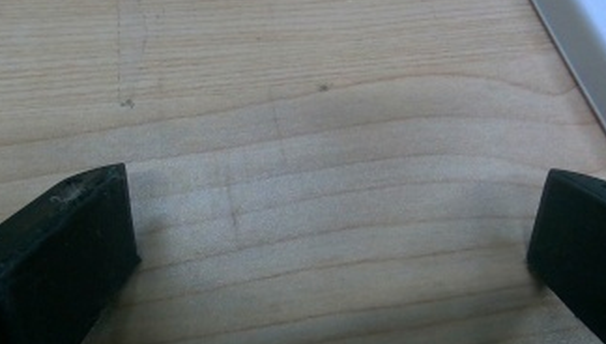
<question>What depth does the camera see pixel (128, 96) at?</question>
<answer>11.3 cm</answer>
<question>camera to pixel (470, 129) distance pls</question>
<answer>11.1 cm</answer>
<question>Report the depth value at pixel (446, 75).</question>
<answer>11.8 cm</answer>
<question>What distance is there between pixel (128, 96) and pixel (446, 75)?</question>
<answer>9.1 cm</answer>
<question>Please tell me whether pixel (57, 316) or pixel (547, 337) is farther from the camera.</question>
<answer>Pixel (547, 337)</answer>
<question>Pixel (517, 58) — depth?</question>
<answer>12.1 cm</answer>
